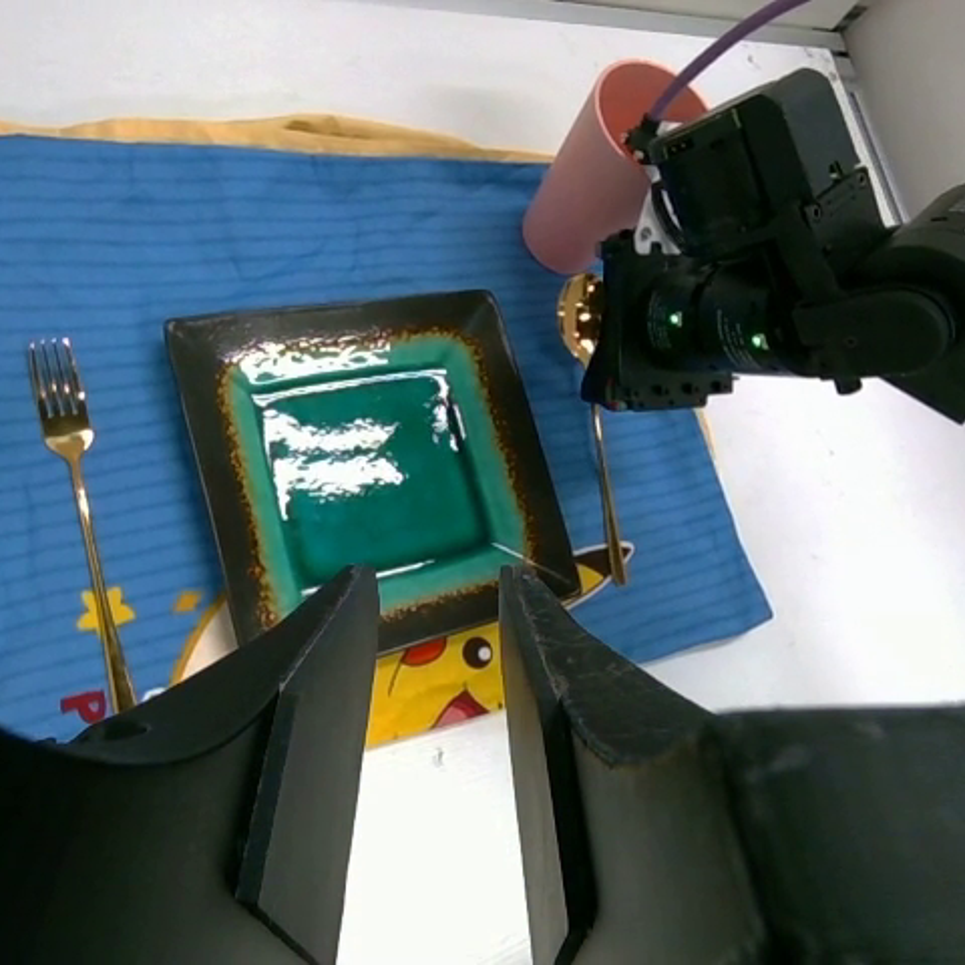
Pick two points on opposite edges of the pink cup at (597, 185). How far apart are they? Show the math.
True size ≈ 14.1 cm
Edges: (552, 270), (662, 65)
Apparent size = sqrt((662 - 552)^2 + (270 - 65)^2) = 233 px
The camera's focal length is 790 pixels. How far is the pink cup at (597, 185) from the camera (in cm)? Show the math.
Distance = focal length * true size / apparent size = 790 * 14.1 / 233 = 47.8 cm
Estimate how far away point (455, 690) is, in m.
0.457
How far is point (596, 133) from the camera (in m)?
0.446
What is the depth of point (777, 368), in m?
0.348
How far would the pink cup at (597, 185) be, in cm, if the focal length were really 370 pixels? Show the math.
Distance = focal length * true size / apparent size = 370 * 14.1 / 233 = 22.4 cm
